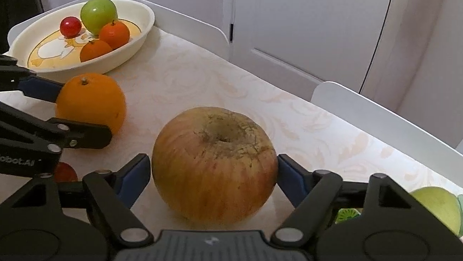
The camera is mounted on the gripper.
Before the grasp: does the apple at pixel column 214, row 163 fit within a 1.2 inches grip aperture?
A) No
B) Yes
A)
